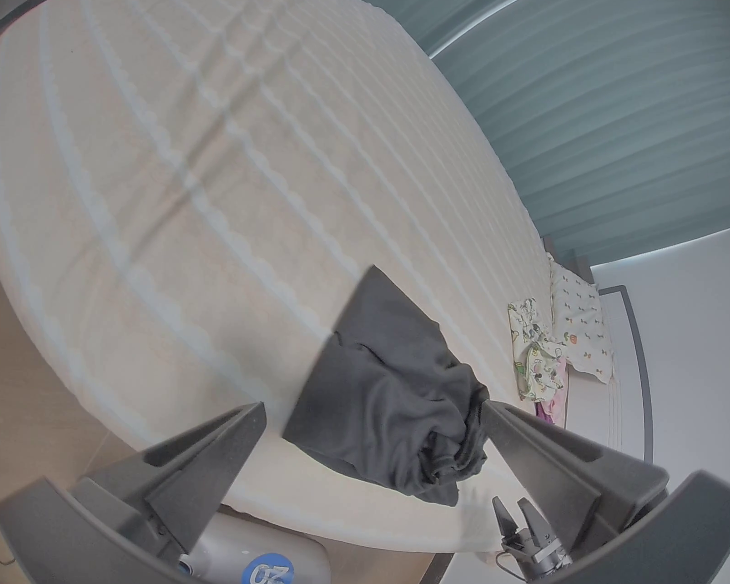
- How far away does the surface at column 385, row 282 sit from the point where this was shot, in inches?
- 10 in
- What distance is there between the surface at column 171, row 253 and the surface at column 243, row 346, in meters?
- 0.09 m
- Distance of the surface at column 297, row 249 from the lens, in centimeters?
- 22 cm
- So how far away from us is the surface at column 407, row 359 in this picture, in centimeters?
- 24 cm
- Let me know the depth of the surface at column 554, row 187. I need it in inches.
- 46 in
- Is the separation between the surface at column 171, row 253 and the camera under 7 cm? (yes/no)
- no
